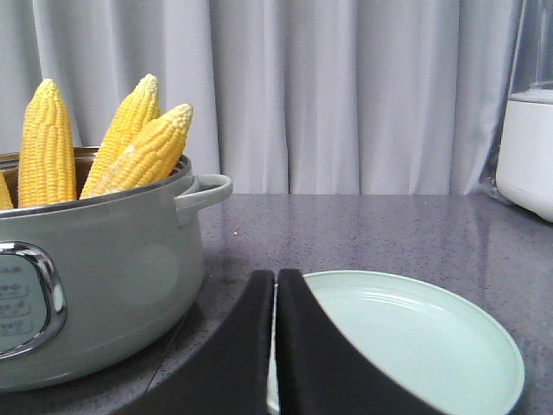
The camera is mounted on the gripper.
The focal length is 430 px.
### Quick one: depth of point (145, 130)?
Options: 84.4 centimeters | 38.2 centimeters | 125.5 centimeters | 56.8 centimeters
38.2 centimeters

### Quick one: depth of point (216, 232)?
Options: 7.3 centimeters | 29.9 centimeters | 60.5 centimeters | 14.8 centimeters
60.5 centimeters

### Quick one: depth of point (252, 128)?
Options: 203.4 centimeters | 77.1 centimeters | 330.5 centimeters | 125.2 centimeters
77.1 centimeters

### Quick one: depth of point (423, 134)?
Options: 73.7 centimeters | 42.8 centimeters | 126.8 centimeters
73.7 centimeters

### Quick one: depth of point (264, 35)?
Options: 70.6 centimeters | 141.5 centimeters
70.6 centimeters

### Quick one: depth of point (387, 327)?
Options: 325.6 centimeters | 155.2 centimeters | 73.9 centimeters | 35.2 centimeters
35.2 centimeters

### Point (216, 232) is how far from point (252, 128)?
Options: 24.3 centimeters | 51.2 centimeters
24.3 centimeters

